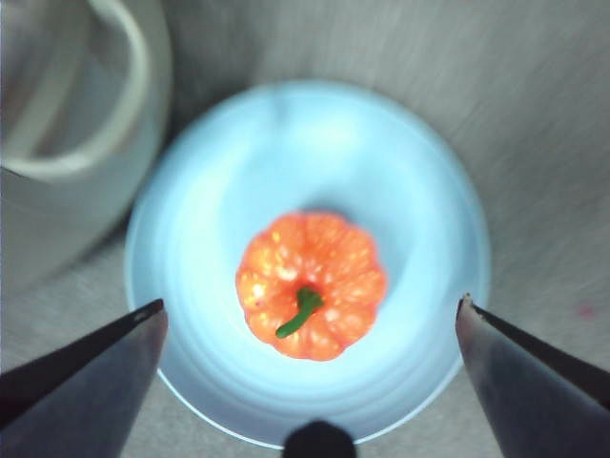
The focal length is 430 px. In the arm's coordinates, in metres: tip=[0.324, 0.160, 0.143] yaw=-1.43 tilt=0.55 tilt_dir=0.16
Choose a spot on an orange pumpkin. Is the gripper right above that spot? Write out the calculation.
Orange pumpkin: pixel (312, 284)
Going straight down, the gripper lands at: (312, 309)
Gap right in the image ≈ 0.001 m
Gap up in the image ≈ 0.012 m
Image right, in the arm's axes = (cos(yaw), sin(yaw)) = (cos(-1.43), sin(-1.43)) = (0.140, -0.990)
Image up, in the arm's axes = (-sin(yaw), cos(yaw)) = (0.990, 0.140)
Move = gap right * image right + gap up * image up = 0.001 * (0.140, -0.990) + 0.012 * (0.990, 0.140) = (0.012, 0.001) m
Goal = tip + move = (0.324, 0.160) + (0.012, 0.001) = (0.336, 0.161) m
Length of the move = sqrt(0.012^2 + 0.001^2) = 0.012 m
Lined up (within 0.02 m)? 0.012 < 0.02, so yes
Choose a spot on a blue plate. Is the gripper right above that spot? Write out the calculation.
Blue plate: pixel (218, 171)
Going straight down, the gripper lands at: (312, 309)
Gap right in the image ≈ -0.058 m
Gap up in the image ≈ 0.083 m
Image right, in the arm's axes = (cos(yaw), sin(yaw)) = (cos(-1.43), sin(-1.43)) = (0.140, -0.990)
Image up, in the arm's axes = (-sin(yaw), cos(yaw)) = (0.990, 0.140)
Move = gap right * image right + gap up * image up = -0.058 * (0.140, -0.990) + 0.083 * (0.990, 0.140) = (0.074, 0.069) m
Goal = tip + move = (0.324, 0.160) + (0.074, 0.069) = (0.398, 0.229) m
Length of the move = sqrt(0.074^2 + 0.069^2) = 0.101 m
Lined up (within 0.02 m)? 0.101 >= 0.02, so no
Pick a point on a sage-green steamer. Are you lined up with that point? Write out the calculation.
Sage-green steamer: pixel (58, 114)
Going straight down, the gripper lands at: (312, 309)
Gap right in the image ≈ -0.093 m
Gap up in the image ≈ 0.070 m
Image right, in the arm's axes = (cos(yaw), sin(yaw)) = (cos(-1.43), sin(-1.43)) = (0.140, -0.990)
Image up, in the arm's axes = (-sin(yaw), cos(yaw)) = (0.990, 0.140)
Move = gap right * image right + gap up * image up = -0.093 * (0.140, -0.990) + 0.070 * (0.990, 0.140) = (0.056, 0.102) m
Goal = tip + move = (0.324, 0.160) + (0.056, 0.102) = (0.380, 0.262) m
Length of the move = sqrt(0.056^2 + 0.102^2) = 0.116 m
Lined up (within 0.02 m)? 0.116 >= 0.02, so no
